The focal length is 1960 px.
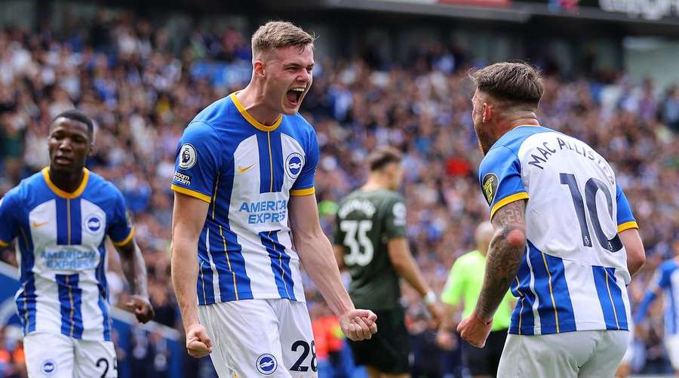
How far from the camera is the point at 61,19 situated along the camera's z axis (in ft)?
158

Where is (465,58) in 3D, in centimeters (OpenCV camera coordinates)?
(389, -402, 6022)

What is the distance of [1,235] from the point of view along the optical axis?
13.1 meters

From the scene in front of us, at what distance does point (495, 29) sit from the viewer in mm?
63969

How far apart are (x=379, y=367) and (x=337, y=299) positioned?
7.04 meters

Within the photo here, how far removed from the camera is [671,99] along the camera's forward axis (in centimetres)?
6297

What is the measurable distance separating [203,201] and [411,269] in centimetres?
759

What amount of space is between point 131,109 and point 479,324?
2964 cm

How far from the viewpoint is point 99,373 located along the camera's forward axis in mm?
13078

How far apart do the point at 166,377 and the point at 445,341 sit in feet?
26.8

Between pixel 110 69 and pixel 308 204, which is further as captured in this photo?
pixel 110 69

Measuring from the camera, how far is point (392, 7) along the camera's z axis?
54.5 m

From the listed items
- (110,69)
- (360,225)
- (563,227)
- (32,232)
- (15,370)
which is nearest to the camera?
(563,227)

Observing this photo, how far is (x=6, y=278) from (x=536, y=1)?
108 feet

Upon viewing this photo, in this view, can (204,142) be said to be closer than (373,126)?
Yes

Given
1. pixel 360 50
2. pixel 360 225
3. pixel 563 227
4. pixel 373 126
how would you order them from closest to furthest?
pixel 563 227
pixel 360 225
pixel 373 126
pixel 360 50

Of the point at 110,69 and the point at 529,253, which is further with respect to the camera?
the point at 110,69

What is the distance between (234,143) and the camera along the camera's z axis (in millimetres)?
10023

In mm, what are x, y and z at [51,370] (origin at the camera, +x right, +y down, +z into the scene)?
(-1840, 1163, 12508)

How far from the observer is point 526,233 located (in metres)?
8.93

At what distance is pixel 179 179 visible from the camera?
385 inches

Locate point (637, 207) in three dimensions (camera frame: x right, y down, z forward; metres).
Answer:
(7.74, 0.47, 50.75)

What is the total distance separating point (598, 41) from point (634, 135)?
10101mm
